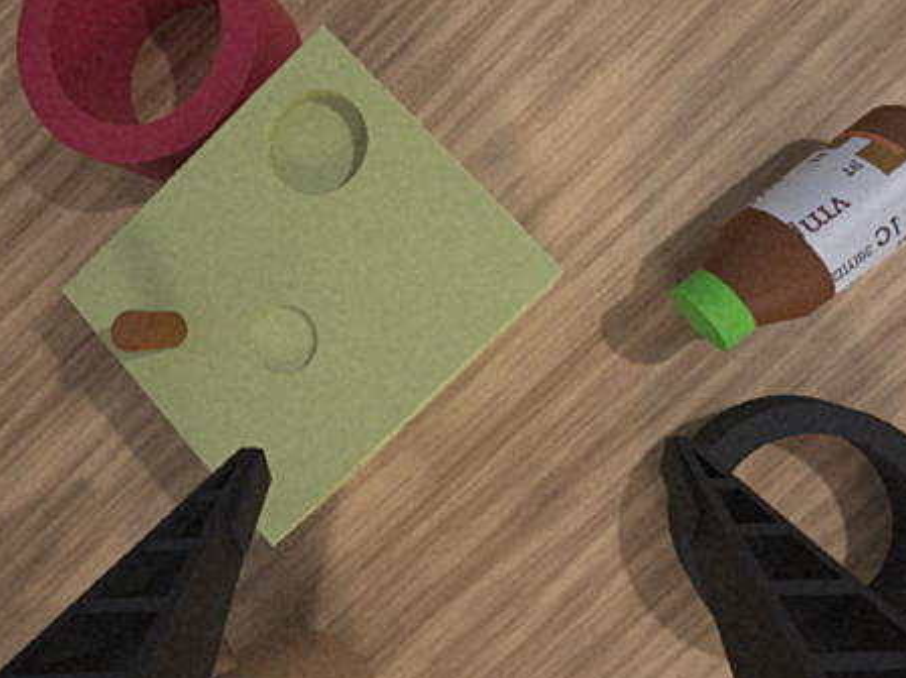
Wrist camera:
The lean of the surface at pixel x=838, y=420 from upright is 90°.
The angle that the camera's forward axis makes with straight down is 9°.
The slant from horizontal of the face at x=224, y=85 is 0°.
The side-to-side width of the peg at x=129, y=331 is 14 mm.
